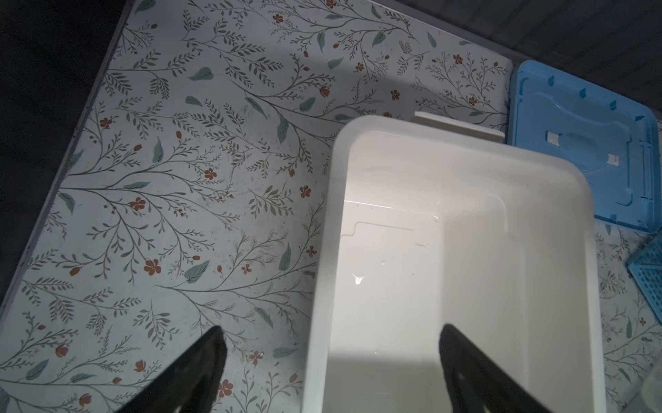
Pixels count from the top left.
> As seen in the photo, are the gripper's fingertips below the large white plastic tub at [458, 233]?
yes
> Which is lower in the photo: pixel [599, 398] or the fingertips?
pixel [599, 398]
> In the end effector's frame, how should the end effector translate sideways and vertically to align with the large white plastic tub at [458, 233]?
0.191 metres to the right and 0.099 metres down
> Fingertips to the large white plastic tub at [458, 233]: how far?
about 0.312 metres
